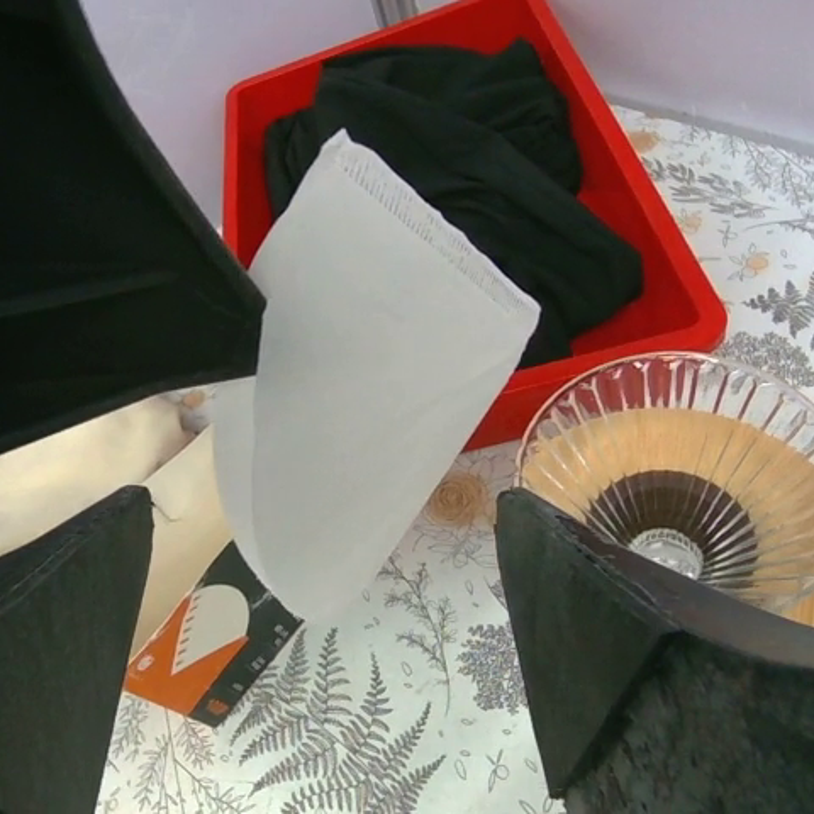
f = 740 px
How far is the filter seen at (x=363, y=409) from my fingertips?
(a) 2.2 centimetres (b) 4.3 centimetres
a
